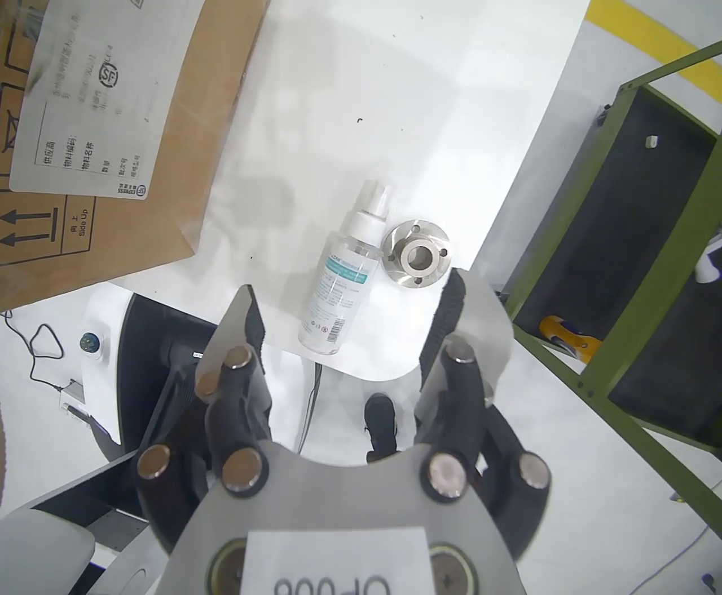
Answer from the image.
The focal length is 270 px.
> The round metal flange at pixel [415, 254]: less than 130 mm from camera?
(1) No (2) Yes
(1) No
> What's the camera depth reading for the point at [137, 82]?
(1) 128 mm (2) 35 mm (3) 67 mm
(1) 128 mm
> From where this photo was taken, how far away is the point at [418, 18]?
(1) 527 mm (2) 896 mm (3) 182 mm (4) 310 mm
(3) 182 mm
